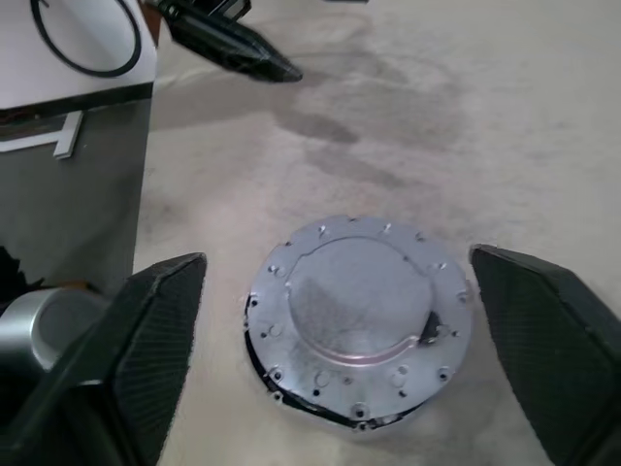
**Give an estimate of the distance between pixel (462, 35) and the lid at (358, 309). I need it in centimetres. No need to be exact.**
31

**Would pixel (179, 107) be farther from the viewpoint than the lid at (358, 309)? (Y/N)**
Y

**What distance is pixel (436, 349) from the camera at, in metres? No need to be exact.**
0.14

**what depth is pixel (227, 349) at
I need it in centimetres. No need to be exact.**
19

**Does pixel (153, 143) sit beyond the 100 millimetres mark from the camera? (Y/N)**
Y

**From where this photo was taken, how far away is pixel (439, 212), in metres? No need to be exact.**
0.23

